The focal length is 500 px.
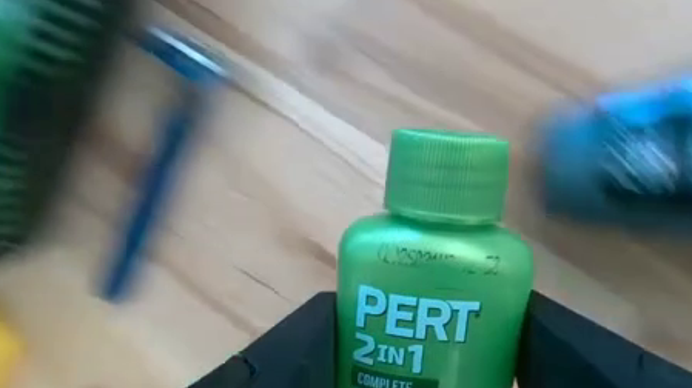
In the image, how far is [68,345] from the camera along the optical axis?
0.238 metres

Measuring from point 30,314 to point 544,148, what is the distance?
245mm

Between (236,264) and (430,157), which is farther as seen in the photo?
(236,264)

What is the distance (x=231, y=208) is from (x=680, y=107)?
15.3 cm

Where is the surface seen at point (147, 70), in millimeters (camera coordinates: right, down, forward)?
(-81, -51, 214)

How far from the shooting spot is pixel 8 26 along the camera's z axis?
197mm

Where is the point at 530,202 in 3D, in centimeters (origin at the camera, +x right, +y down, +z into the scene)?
(5.9, 0.3, 15.6)

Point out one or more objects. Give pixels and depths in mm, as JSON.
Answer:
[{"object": "cap", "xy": [449, 176], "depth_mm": 84}, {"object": "bright green bottle", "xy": [423, 322], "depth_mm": 82}]

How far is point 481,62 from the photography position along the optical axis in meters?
0.162

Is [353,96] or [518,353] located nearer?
[518,353]

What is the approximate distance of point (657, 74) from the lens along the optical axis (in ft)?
0.464

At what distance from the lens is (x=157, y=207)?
0.211m

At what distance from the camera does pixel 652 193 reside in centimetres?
11.6

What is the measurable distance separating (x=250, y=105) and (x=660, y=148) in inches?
5.48

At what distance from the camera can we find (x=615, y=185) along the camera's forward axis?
122 millimetres

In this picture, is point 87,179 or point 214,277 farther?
point 87,179

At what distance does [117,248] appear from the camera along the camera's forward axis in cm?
22.1

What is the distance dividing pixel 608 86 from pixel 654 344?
0.079 metres
